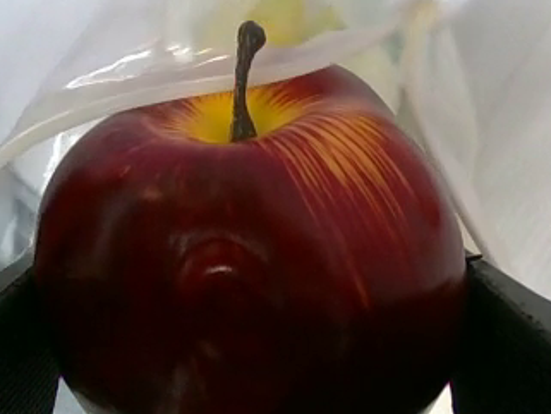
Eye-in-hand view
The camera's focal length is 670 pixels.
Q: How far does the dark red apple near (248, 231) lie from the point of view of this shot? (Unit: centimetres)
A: 10.8 centimetres
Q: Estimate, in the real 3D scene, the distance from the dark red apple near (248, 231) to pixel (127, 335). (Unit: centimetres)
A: 3.0 centimetres
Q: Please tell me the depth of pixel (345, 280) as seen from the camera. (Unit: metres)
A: 0.111 metres
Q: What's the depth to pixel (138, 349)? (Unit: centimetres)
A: 11.6 centimetres
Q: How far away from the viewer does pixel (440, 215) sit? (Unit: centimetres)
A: 12.7 centimetres
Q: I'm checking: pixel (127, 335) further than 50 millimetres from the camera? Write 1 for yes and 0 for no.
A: 1
